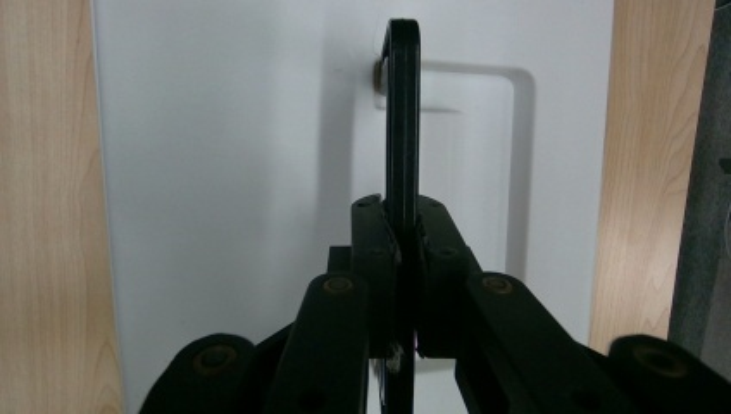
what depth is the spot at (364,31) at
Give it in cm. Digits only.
25.7
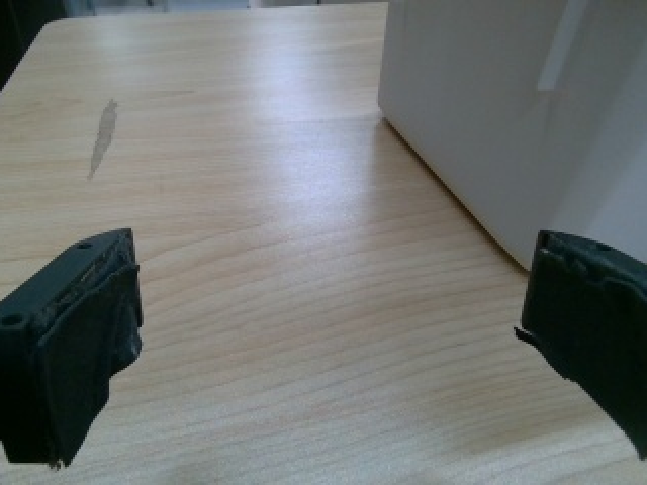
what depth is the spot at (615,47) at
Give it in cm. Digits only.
12.6
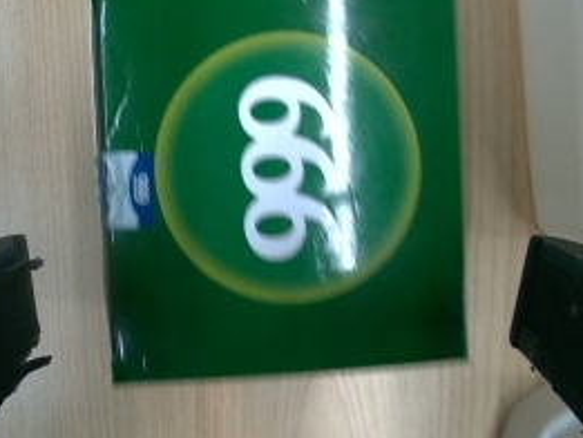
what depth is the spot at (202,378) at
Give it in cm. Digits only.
9.8
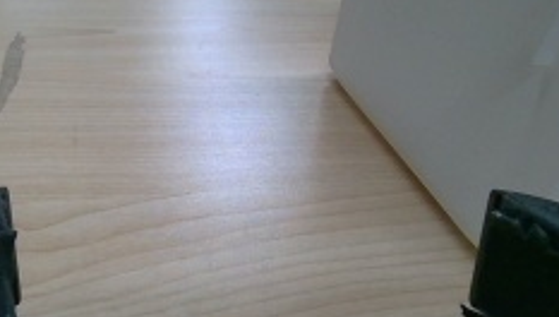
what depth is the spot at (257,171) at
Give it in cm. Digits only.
21.4
